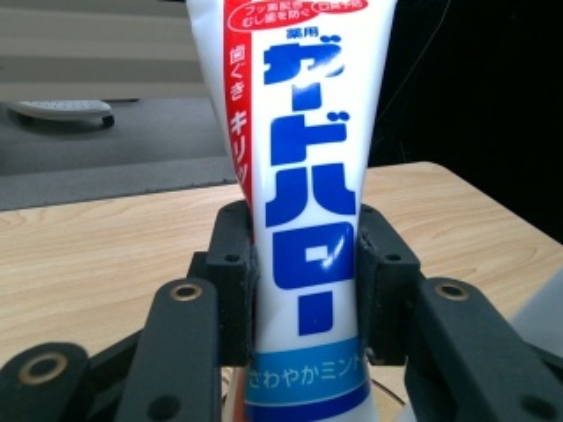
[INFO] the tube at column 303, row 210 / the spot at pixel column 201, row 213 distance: 274 millimetres
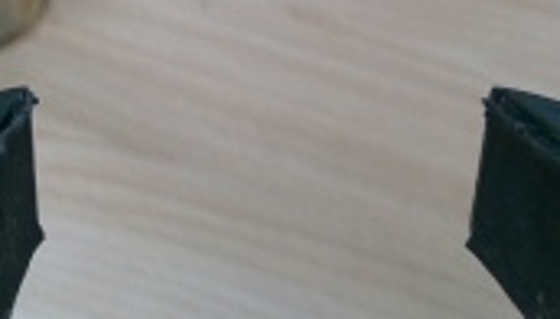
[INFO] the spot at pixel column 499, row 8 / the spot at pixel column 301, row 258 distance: 144 millimetres
